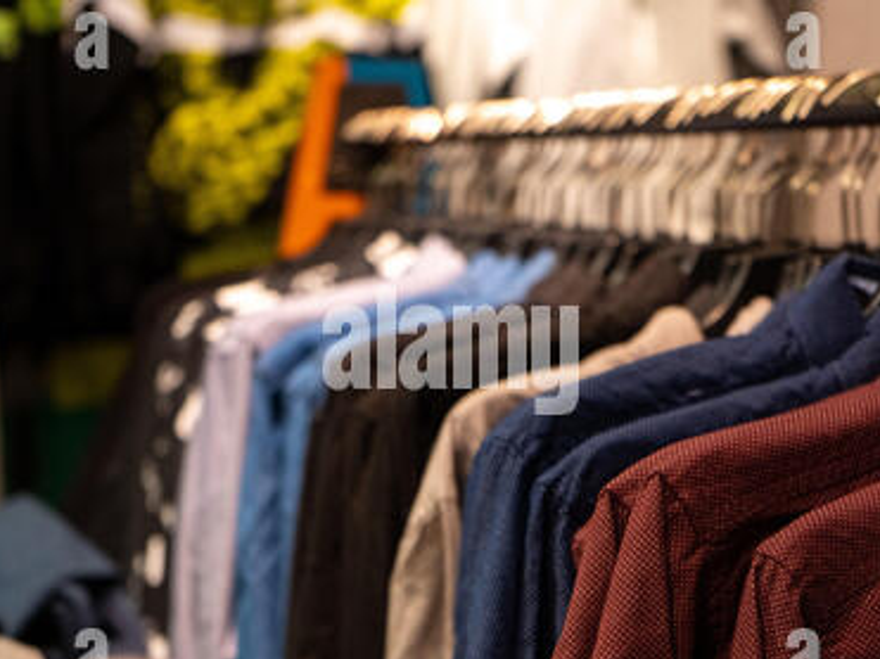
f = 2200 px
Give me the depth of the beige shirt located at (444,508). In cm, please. Estimated at 152.4 centimetres.
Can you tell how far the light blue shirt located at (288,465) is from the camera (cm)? The light blue shirt located at (288,465) sits about 183.2 centimetres away.
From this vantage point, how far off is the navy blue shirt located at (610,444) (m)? Approximately 1.347 metres.
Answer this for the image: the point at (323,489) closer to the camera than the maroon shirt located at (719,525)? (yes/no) No
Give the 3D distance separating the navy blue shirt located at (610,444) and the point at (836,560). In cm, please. They're about 17.8 centimetres apart.
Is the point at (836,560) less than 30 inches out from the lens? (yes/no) No
